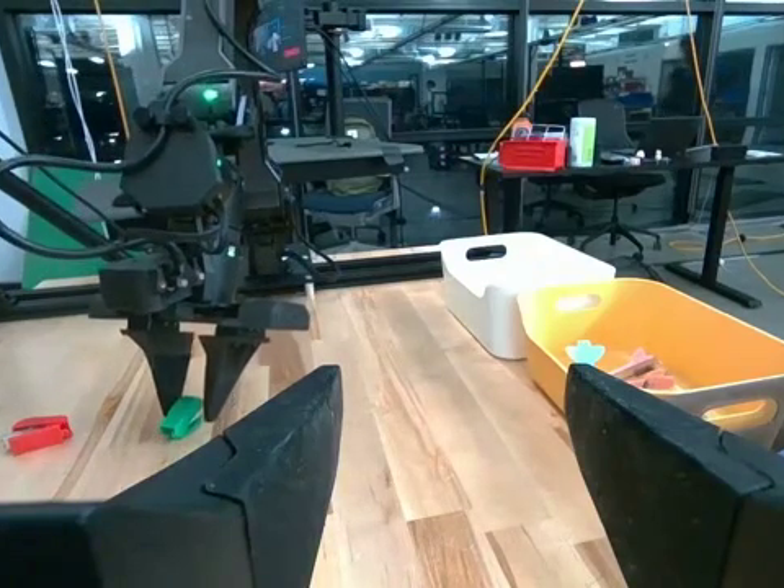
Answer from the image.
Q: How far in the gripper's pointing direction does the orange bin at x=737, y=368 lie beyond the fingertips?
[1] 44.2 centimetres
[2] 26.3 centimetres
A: 2
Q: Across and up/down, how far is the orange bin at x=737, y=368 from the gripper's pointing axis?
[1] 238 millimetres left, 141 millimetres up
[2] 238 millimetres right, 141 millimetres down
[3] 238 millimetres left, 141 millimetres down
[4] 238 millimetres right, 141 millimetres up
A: 2
